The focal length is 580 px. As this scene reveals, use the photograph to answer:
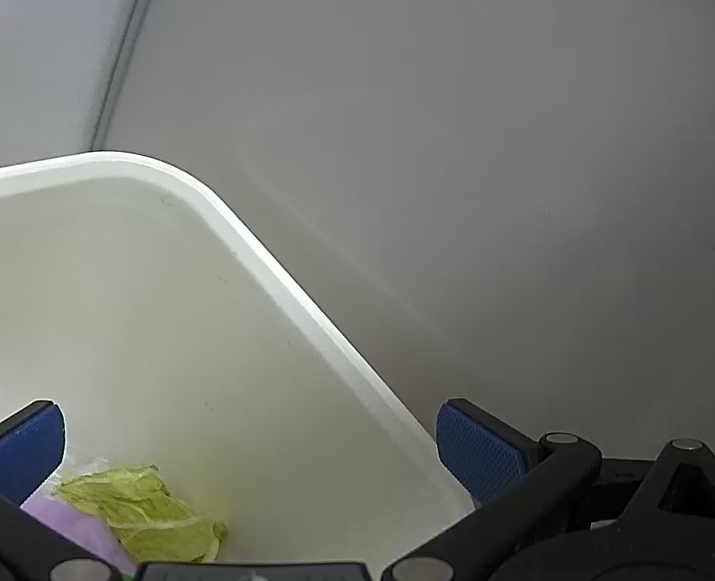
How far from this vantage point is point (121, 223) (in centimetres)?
20.0

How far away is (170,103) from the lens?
247 mm

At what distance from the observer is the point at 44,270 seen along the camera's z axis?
7.57 inches

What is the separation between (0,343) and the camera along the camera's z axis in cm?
19.2

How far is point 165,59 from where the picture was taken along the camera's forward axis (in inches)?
9.53

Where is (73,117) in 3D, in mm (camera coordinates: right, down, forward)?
(-139, -87, 251)

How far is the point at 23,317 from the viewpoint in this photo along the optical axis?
19.6cm

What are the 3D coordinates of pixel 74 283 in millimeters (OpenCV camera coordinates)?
(-110, -2, 205)

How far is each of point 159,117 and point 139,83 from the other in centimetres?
2.1

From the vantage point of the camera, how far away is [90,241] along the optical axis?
0.653 ft

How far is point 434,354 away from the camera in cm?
22.1

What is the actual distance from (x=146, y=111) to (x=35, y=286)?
10.8cm
